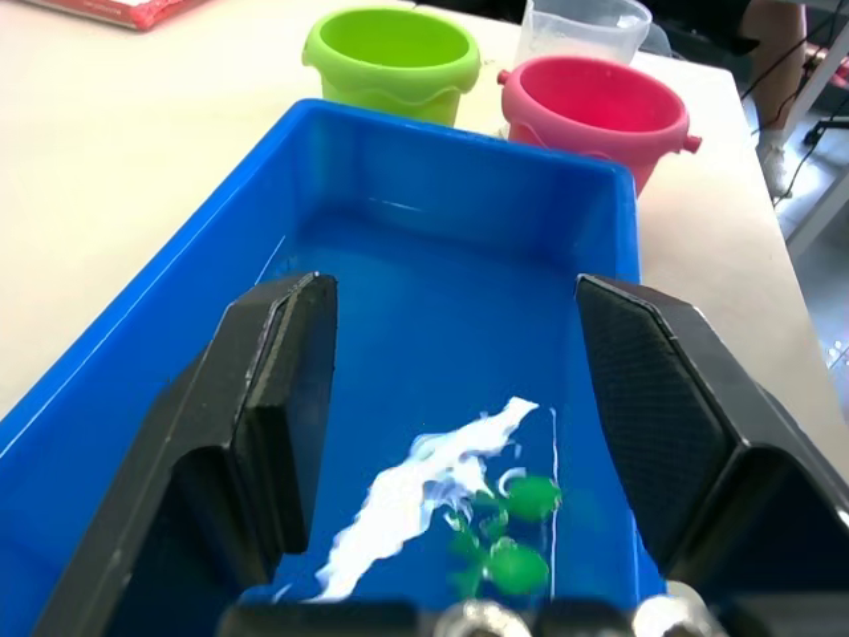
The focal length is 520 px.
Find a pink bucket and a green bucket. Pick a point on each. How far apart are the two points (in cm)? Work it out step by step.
Pink bucket: at (602, 109), depth ≈ 37.9 cm
Green bucket: at (417, 76), depth ≈ 32.1 cm
Difference in the image plane ≈ 13.5 cm
Depth difference = 37.9 − 32.1 = 5.8 cm
Straight-line distance = √(difference in the image plane² + depth difference²) = √(13.5² + 5.8²) = 14.7 cm
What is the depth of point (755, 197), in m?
0.430
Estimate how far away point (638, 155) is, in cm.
29.8
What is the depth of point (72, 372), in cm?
15.6
